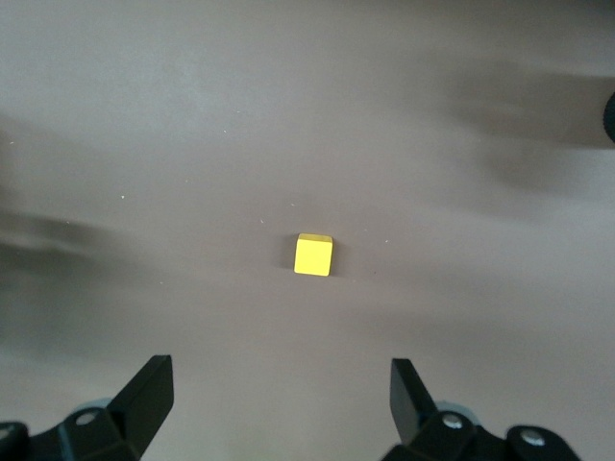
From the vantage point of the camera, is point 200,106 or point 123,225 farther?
point 123,225

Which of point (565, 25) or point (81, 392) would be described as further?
point (81, 392)

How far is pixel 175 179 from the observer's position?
0.563 m

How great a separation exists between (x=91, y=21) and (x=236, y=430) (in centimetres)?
68.2

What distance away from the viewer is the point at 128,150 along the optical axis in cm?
55.8

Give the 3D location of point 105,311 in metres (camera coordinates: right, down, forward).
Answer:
(-0.339, 0.132, 0.611)

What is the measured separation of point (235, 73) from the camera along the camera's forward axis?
0.529 meters

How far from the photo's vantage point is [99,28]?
0.527 metres

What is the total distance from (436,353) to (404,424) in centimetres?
51.7

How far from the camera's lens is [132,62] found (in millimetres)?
533

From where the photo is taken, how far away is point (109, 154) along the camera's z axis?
22.06 inches

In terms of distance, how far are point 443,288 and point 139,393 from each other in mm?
526

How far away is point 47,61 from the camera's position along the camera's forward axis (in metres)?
0.539

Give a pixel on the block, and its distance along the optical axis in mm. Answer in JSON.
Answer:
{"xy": [314, 254], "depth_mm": 525}

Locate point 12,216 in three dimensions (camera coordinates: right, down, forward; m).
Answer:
(-0.473, -0.025, 0.587)

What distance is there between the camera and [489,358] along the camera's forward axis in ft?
1.947

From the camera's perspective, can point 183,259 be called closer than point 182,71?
No

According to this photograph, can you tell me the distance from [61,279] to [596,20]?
0.875m
